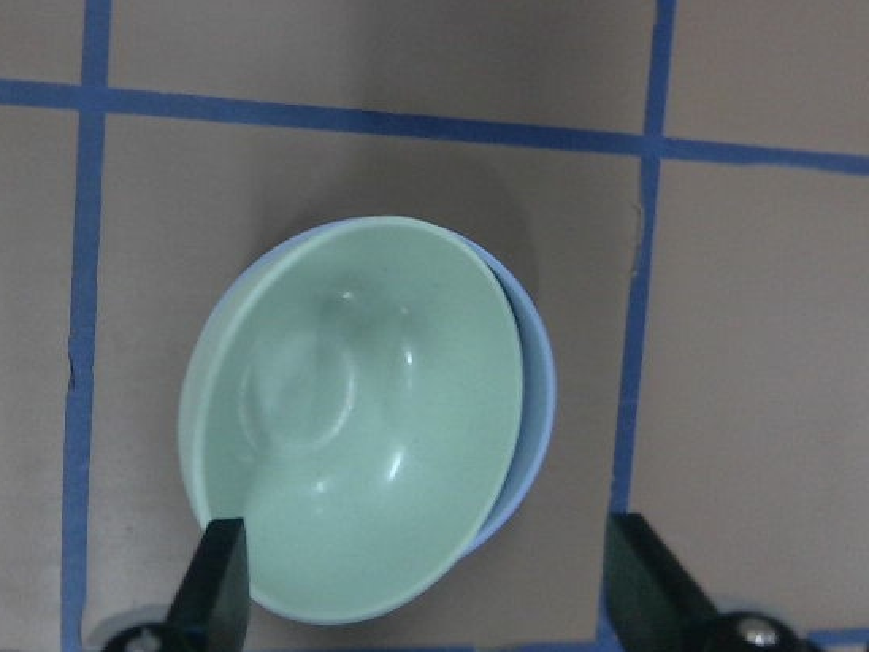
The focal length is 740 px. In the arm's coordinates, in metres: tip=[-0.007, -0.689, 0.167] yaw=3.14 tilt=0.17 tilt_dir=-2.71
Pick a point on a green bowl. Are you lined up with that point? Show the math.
Green bowl: pixel (349, 408)
Where the gripper would land: (342, 402)
Error right in the image ≈ 0.003 m
Error up in the image ≈ -0.003 m
Image right, in the arm's axes = (cos(yaw), sin(yaw)) = (cos(3.14), sin(3.14)) = (-1.000, 0.002)
Image up, in the arm's axes = (-sin(yaw), cos(yaw)) = (-0.002, -1.000)
Move = error right × image right + error up × image up = 0.003 × (-1.000, 0.002) + (-0.003) × (-0.002, -1.000) = (-0.003, 0.003) m
Target = tip + move = (-0.007, -0.689) + (-0.003, 0.003) = (-0.010, -0.686) m
Distance to move = √((-0.003)² + 0.003²) = 0.004 m
Lined up (within 0.02 m)? 0.004 < 0.02, so yes
